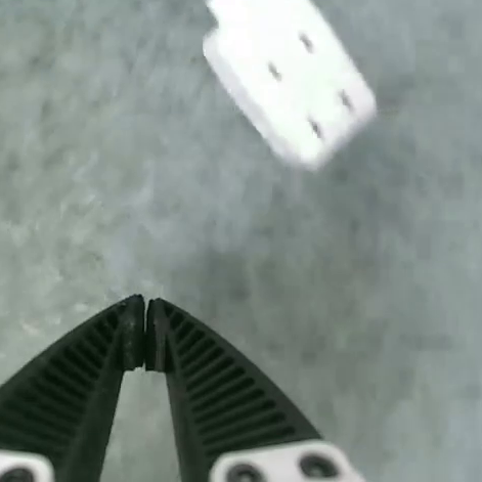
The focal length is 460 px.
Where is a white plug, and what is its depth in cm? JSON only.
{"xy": [273, 51], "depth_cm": 14.8}
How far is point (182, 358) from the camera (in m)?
0.103
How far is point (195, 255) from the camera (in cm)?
16.1
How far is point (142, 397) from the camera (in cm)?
16.9
